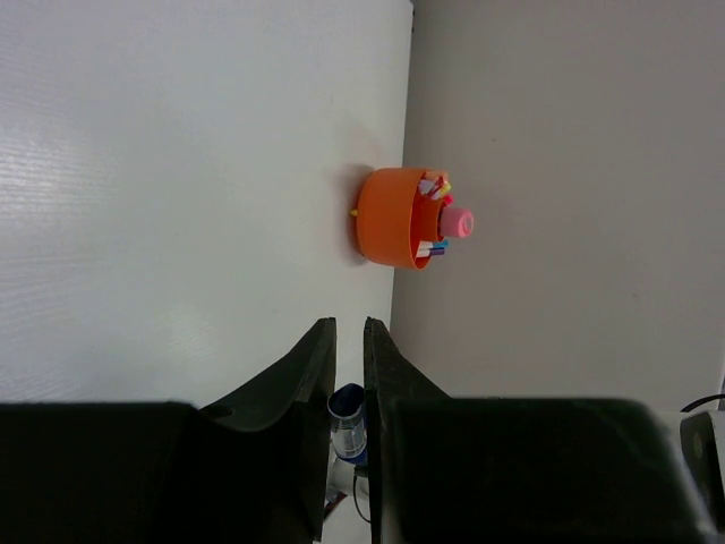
Measure how much further back point [350, 314] is relative to point [11, 397]. Answer: 0.424 m
How much distance separates the camera from point [75, 298]? Answer: 0.284 m
I wonder if point [314, 231] is further away from the camera than point [313, 359]. (Y/N) Answer: Y
dist point [75, 298] to point [313, 359]? Answer: 0.251 m
